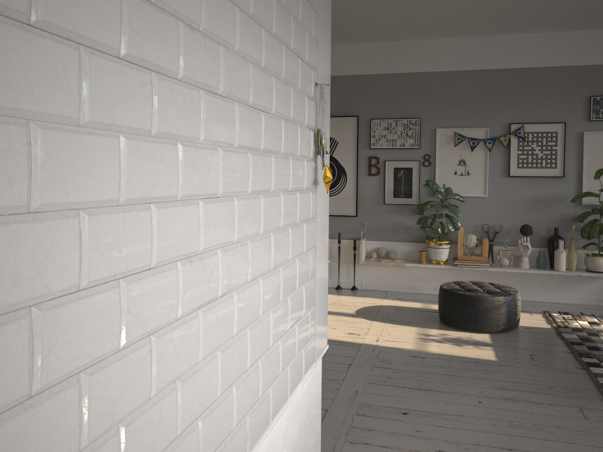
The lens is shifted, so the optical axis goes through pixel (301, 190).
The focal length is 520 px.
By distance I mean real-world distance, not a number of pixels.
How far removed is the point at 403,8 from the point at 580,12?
173 centimetres

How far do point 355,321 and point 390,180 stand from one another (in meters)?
1.98

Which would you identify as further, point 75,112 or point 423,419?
point 423,419

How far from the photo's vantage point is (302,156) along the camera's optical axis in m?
1.93

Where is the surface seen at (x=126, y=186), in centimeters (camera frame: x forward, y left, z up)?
(86, 29, 1)

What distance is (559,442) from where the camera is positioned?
2.71 m

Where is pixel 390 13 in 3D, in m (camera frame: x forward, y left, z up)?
(5.16, -0.88, 1.76)

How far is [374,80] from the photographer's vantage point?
631 centimetres

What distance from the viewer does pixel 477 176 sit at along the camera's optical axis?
600 cm

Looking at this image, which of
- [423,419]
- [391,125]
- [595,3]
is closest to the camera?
[423,419]

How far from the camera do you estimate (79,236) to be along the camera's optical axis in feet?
2.46

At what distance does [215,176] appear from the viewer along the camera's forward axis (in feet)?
3.90

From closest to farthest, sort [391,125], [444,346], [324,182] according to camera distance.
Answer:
[324,182] → [444,346] → [391,125]

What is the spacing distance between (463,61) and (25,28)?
19.6 feet

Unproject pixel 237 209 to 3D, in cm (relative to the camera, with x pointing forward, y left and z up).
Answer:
(132, 16, -5)

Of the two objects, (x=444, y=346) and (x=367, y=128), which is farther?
(x=367, y=128)

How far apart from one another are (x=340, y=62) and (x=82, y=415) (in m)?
6.01

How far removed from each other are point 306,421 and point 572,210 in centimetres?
474

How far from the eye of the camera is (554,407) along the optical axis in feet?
10.2

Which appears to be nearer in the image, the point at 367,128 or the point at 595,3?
the point at 595,3

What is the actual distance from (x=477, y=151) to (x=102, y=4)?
18.7ft

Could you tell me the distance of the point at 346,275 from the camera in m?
6.45
